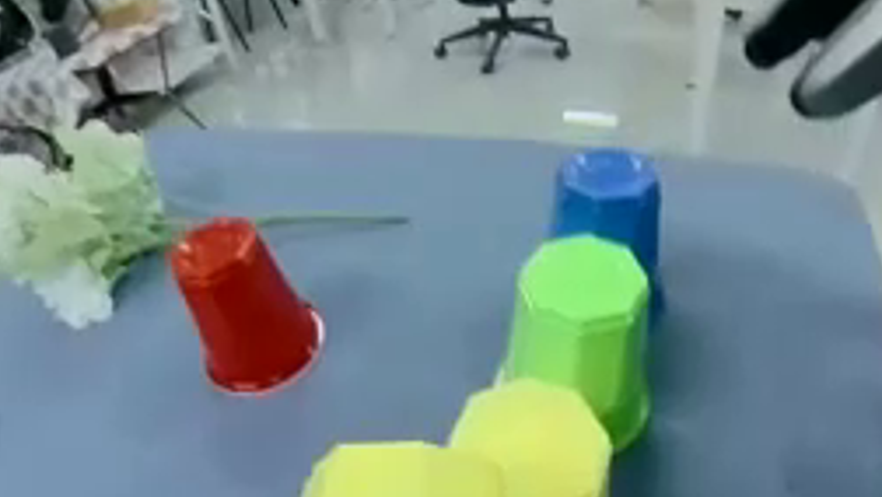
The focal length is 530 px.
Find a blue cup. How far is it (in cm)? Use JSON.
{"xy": [603, 190], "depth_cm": 22.9}
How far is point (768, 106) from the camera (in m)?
1.799
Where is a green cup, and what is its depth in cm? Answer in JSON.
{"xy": [582, 288], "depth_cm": 19.2}
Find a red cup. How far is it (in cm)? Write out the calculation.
Location: (264, 334)
Edges: (221, 222), (278, 387)
Span in pixels = √((278 - 221)² + (387 - 222)²) = 175 px
Actual span ≈ 9.5 cm
Depth = focal length × actual span / span in pixels = 530 × 9.5 / 175 = 28.8 cm
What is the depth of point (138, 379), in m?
0.318
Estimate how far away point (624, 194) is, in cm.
22.5
